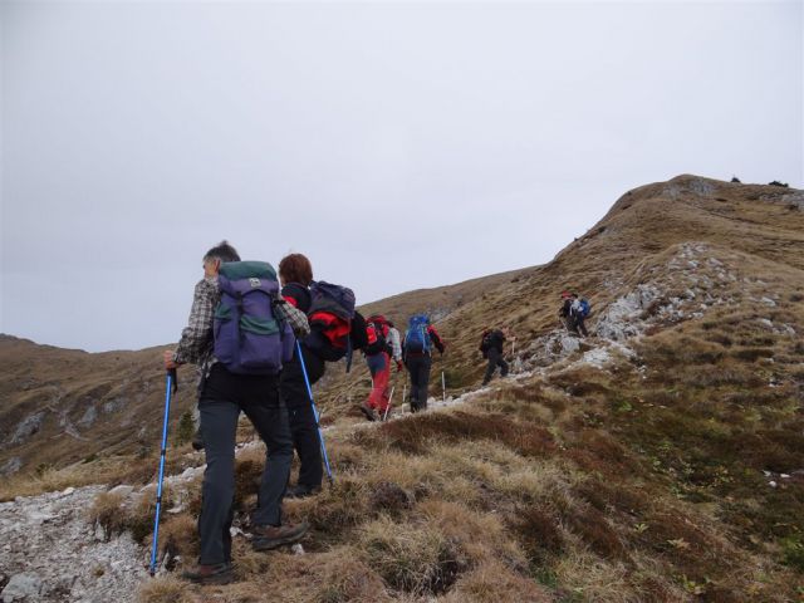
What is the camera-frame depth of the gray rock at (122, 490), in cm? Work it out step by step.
Edges: (111, 489), (131, 493)
True span across the line of sight ≈ 30.8 cm
Span in pixels = √((131 − 111)² + (493 − 489)²) = 20 px
Focal length ≈ 460 px
Distance from the camera = focal length × true span ÷ span in pixels = 460 × 30.8 ÷ 20 = 708.4 cm
